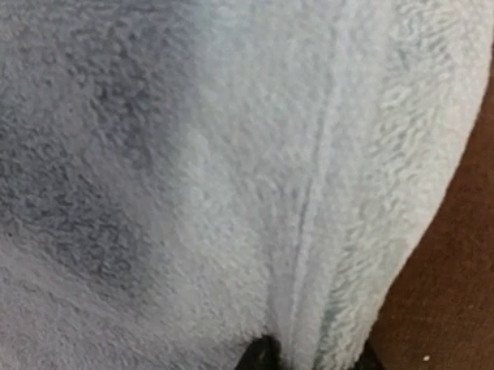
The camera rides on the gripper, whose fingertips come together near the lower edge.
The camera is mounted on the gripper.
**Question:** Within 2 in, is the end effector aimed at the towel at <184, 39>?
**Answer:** No.

